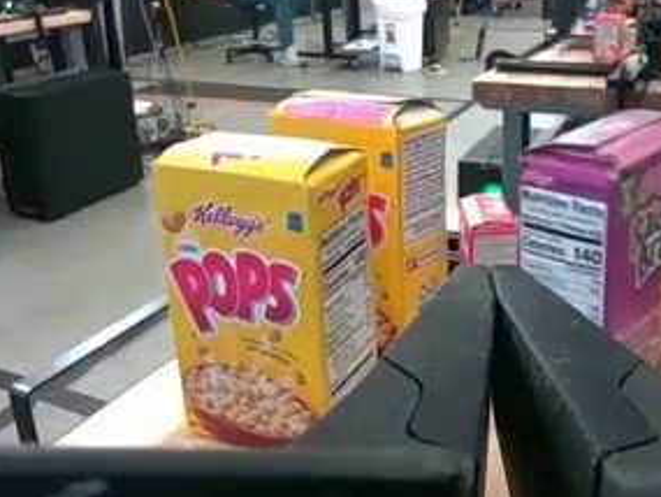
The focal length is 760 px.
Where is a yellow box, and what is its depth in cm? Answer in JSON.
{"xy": [260, 196], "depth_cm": 27.3}
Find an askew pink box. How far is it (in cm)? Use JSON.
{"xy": [611, 177], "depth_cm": 27.0}
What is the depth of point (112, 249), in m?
3.08
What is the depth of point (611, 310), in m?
0.28
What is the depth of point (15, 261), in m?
3.01
